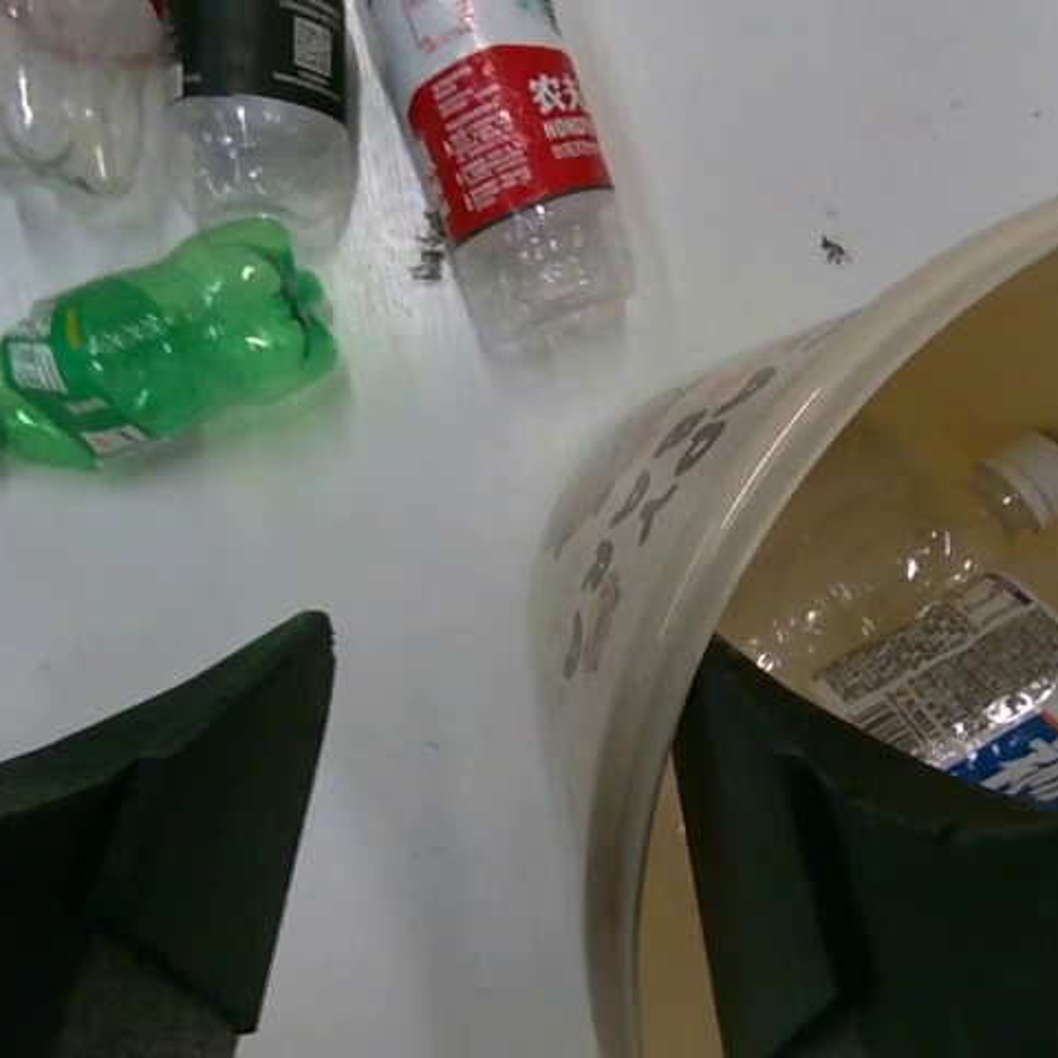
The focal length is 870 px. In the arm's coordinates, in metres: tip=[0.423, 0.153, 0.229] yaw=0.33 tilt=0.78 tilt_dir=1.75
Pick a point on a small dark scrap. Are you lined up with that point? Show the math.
Small dark scrap: pixel (428, 270)
Going straight down, the gripper lands at: (445, 518)
Error right in the picture ≈ -0.006 m
Error up in the picture ≈ 0.100 m
Picture right, in the arm's axes = (cos(yaw), sin(yaw)) = (cos(0.33), sin(0.33)) = (0.946, 0.324)
Picture up, in the arm's axes = (-sin(yaw), cos(yaw)) = (-0.324, 0.946)
Move = error right * picture right + error up * picture up = -0.006 * (0.946, 0.324) + 0.100 * (-0.324, 0.946) = (-0.038, 0.093) m
Target = tip + move = (0.423, 0.153) + (-0.038, 0.093) = (0.385, 0.246) m
Distance to move = sqrt((-0.038)^2 + 0.093^2) = 0.100 m
Lined up (within 0.02 m)? 0.100 >= 0.02, so no
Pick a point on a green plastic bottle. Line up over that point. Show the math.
Green plastic bottle: pixel (128, 358)
Going straight down, the gripper lands at: (445, 518)
Error right in the picture ≈ -0.105 m
Error up in the picture ≈ 0.059 m
Picture right, in the arm's axes = (cos(yaw), sin(yaw)) = (cos(0.33), sin(0.33)) = (0.946, 0.324)
Picture up, in the arm's axes = (-sin(yaw), cos(yaw)) = (-0.324, 0.946)
Move = error right * picture right + error up * picture up = -0.105 * (0.946, 0.324) + 0.059 * (-0.324, 0.946) = (-0.118, 0.022) m
Target = tip + move = (0.423, 0.153) + (-0.118, 0.022) = (0.305, 0.175) m
Distance to move = sqrt((-0.118)^2 + 0.022^2) = 0.120 m
Lined up to begin with (within 0.02 m)? 0.120 >= 0.02, so no
